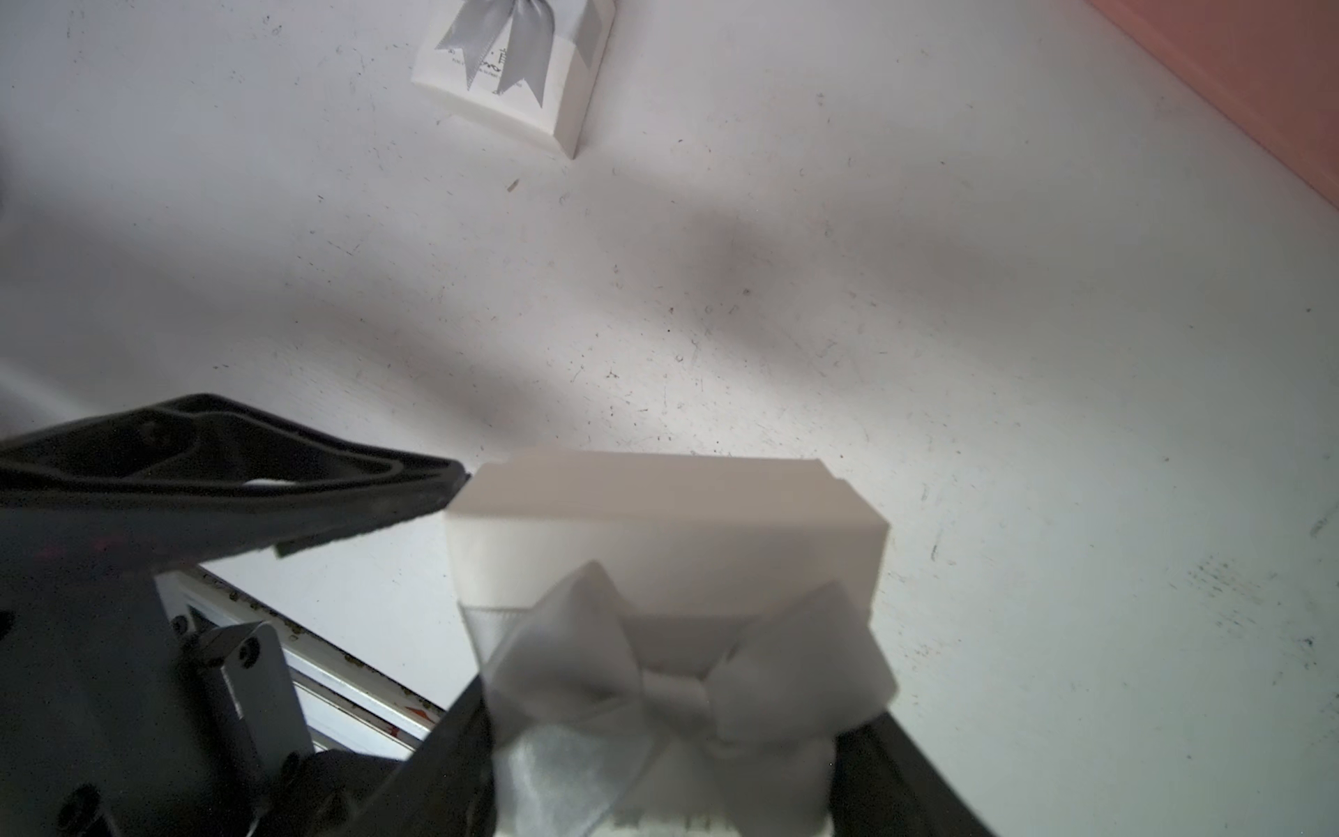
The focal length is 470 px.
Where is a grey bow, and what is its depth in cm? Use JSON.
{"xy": [588, 713], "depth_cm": 7.3}
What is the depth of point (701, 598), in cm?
7.6
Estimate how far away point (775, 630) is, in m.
0.07
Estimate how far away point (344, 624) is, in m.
0.29
